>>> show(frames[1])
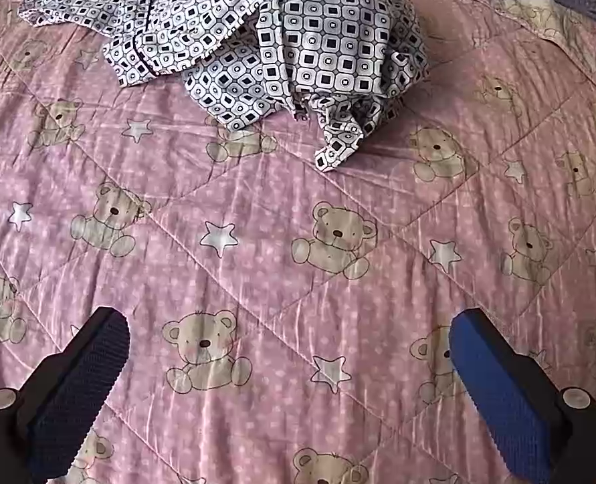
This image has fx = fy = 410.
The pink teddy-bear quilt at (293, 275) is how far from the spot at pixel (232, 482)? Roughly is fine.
Roughly 15 centimetres.

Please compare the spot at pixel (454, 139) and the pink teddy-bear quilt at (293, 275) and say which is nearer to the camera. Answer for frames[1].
The closer one is the pink teddy-bear quilt at (293, 275).

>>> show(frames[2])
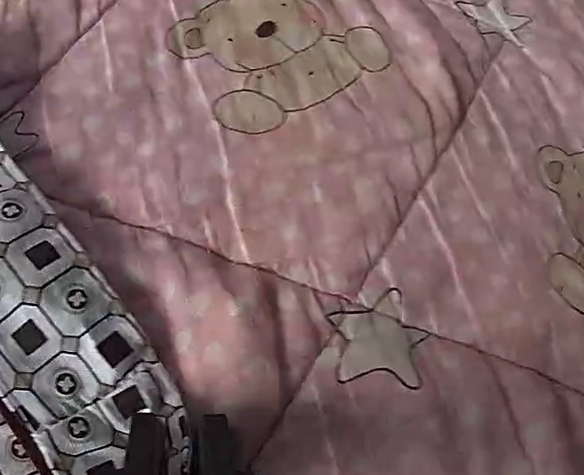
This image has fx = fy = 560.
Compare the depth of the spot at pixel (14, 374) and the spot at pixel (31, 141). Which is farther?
I think the spot at pixel (31, 141).

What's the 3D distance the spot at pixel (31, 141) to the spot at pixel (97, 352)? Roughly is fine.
My estimate is 7 centimetres.

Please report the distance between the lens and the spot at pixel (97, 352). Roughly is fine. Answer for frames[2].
That's 13 centimetres.

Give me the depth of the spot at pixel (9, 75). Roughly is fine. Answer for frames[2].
Depth: 17 centimetres.

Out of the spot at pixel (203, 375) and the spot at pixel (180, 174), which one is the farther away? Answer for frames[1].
The spot at pixel (180, 174) is deeper.

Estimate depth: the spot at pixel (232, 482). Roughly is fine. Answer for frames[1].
About 24 centimetres.

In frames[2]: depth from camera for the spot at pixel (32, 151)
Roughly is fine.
The camera is 16 centimetres from the spot at pixel (32, 151).

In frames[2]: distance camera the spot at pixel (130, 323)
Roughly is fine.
Roughly 14 centimetres from the viewpoint.

